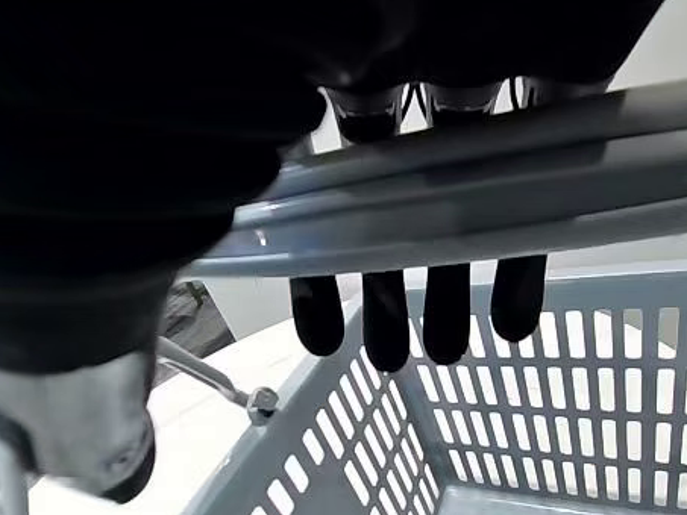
The point at (287, 347) or the point at (12, 417), farther from camera?
point at (287, 347)
Could you check which is nearer to the camera, the point at (461, 480) or the point at (616, 514)?
point at (616, 514)
How much distance separates the camera from the point at (285, 258) in centimeters? Number only.
8.1
How far into the scene is the point at (548, 449), counting from the camera in centimeters? Number only.
28.1
What is the distance between the camera and the point at (539, 418) in centimeters? Number only.
28.4
